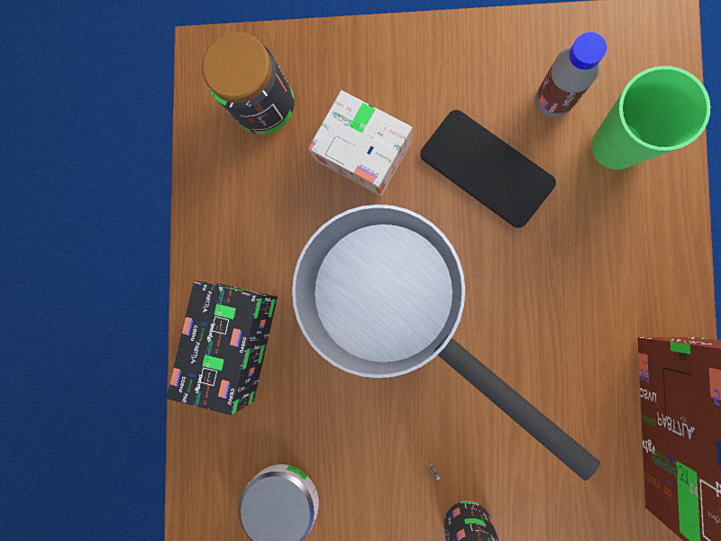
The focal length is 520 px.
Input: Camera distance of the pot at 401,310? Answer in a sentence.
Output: From where the picture was taken, the pot at 401,310 is about 23 in away.
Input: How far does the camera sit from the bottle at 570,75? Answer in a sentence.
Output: The camera depth at the bottle at 570,75 is 20 in.
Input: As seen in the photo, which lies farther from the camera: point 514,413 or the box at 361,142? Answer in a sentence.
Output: In this photo, of point 514,413 and the box at 361,142, the more distant one is the box at 361,142.
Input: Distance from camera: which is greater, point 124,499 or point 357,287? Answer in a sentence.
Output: Of point 124,499 and point 357,287, the one sitting further away is point 124,499.
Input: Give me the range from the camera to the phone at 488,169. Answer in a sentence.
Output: The estimated depth of the phone at 488,169 from the camera is 23 in.
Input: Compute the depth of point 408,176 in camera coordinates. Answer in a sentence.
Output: Measured from the camera, point 408,176 is 24 in away.
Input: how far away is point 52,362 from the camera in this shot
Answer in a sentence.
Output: Relative to the camera, point 52,362 sits at a depth of 60 in.
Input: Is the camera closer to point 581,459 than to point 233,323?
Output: Yes
